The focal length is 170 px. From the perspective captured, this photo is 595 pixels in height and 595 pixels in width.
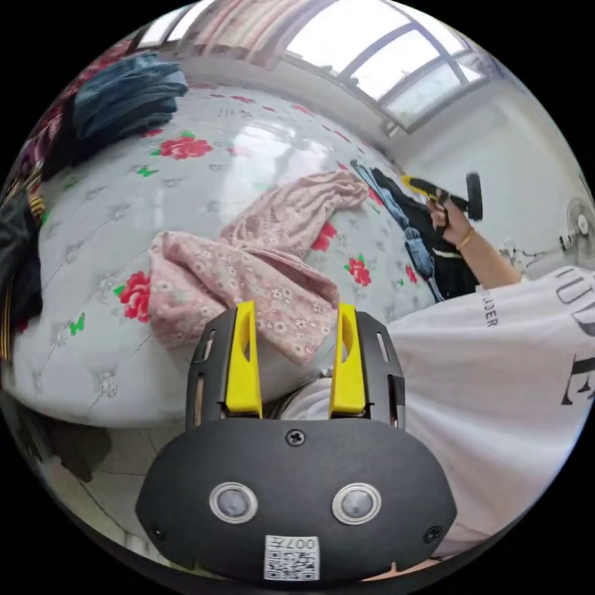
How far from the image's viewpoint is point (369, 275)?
419mm

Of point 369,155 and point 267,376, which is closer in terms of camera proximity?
point 267,376

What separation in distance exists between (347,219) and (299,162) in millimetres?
254

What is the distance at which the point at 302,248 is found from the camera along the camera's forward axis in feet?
1.060

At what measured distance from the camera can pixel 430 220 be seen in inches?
27.35

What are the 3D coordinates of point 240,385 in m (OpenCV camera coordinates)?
(-0.025, 0.035, 0.068)

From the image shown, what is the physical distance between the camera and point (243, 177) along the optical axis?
32.8 centimetres

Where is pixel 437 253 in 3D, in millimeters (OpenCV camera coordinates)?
(630, -227, 635)

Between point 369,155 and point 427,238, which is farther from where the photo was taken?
point 369,155

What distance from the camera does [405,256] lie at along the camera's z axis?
59.1cm

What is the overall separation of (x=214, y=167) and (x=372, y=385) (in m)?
0.478

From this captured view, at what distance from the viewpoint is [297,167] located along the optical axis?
440mm

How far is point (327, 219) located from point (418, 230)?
1.913ft

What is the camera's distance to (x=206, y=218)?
0.851 feet

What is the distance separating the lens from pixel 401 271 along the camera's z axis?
0.526 metres

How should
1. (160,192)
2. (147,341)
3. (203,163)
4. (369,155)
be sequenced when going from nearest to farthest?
(147,341)
(160,192)
(203,163)
(369,155)

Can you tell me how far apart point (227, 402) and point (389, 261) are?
1.875 ft
